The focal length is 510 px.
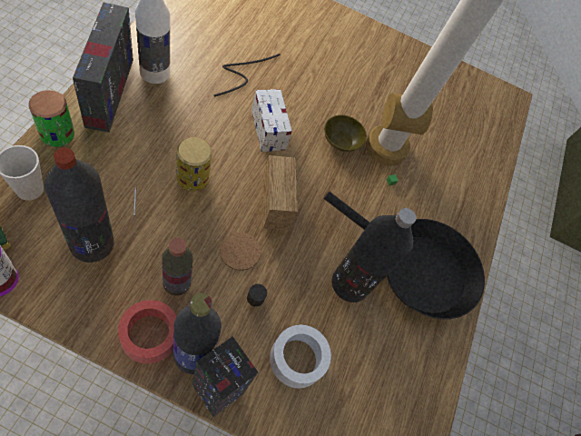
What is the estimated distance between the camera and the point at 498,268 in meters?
2.354

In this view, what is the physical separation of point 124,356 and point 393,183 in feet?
2.411

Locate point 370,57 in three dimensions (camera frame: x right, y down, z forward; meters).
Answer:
(0.233, -0.465, 1.473)

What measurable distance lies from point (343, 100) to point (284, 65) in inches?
7.43

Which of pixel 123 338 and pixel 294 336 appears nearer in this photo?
pixel 123 338

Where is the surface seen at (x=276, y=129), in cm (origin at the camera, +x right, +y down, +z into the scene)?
(-3.3, -20.6, 118.0)

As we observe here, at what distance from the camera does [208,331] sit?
78.0 cm

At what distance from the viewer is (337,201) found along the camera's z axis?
1.126 meters

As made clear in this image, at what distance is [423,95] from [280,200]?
1.247 ft

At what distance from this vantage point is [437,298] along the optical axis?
113.6 centimetres

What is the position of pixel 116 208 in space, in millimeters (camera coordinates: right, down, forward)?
(-375, -21, 1086)

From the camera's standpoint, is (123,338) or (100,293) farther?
(100,293)

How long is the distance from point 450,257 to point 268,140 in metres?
0.510

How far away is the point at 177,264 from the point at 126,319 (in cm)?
14.7

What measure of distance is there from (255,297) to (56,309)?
381 mm

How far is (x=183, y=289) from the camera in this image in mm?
1004

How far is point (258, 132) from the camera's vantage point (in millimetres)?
1243

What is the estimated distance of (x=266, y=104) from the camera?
120.9 centimetres

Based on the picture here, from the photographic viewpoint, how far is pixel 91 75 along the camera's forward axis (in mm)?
1037

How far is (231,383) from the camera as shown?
77.1 centimetres
